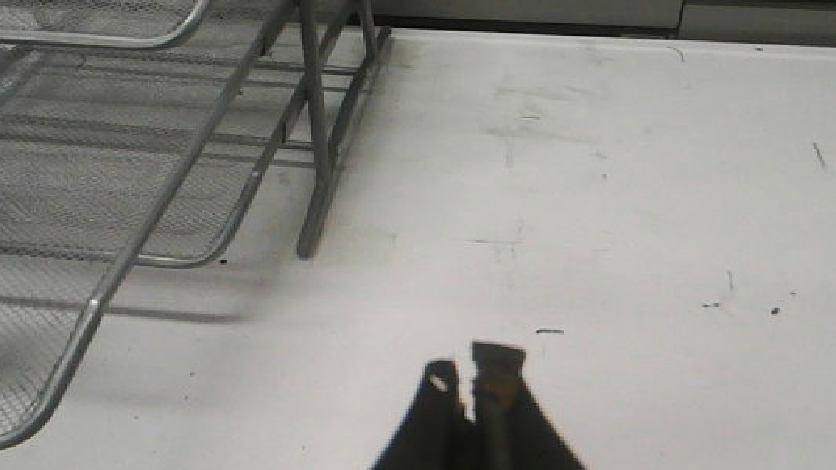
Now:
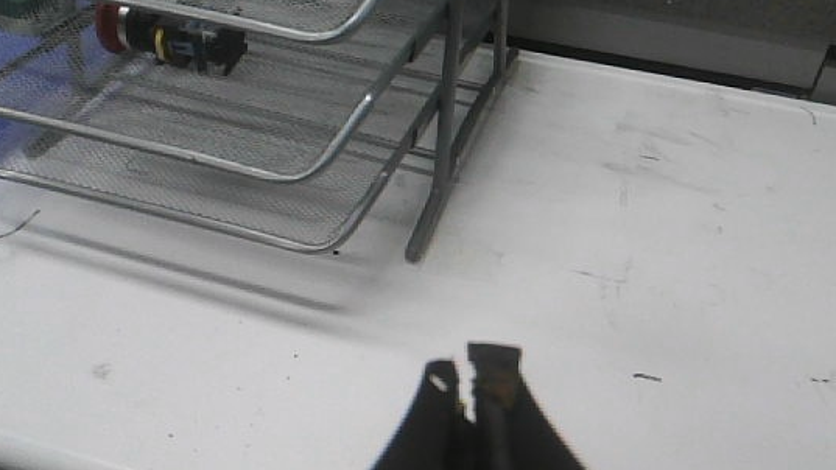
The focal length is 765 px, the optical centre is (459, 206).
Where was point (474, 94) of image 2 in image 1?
[348, 78]
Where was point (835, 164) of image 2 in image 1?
[706, 97]
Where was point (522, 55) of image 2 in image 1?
[395, 33]
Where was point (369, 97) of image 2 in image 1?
[222, 96]
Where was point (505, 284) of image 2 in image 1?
[401, 264]
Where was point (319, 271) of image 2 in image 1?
[209, 283]
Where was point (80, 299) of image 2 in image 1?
out of view
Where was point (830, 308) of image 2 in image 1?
[714, 236]
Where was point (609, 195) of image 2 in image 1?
[495, 160]
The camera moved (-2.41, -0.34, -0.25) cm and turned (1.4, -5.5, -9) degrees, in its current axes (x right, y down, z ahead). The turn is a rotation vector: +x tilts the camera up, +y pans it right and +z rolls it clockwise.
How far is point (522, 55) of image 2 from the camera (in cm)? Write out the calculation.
In image 1: (395, 33)
Lens distortion: small
Corrected for the turn = (395, 33) rotated by (-1.4, 5.5, 9) degrees = (495, 51)
Parallax in x = 495 - 522 = -27 px
Pixels from centre = 495 - 459 = 36 px
Depth = (focal length · move right - pixels from centre · move ahead) / parallax = (765 · (-2.41) - 36 · (-0.25)) / (-27) = (-1843.65 - (-9)) / (-27) = -1834.65 / (-27) = 68.0 cm
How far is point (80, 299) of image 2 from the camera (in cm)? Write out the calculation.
In image 1: out of view, so can't triangulate
Depth ≈ 43.4 cm
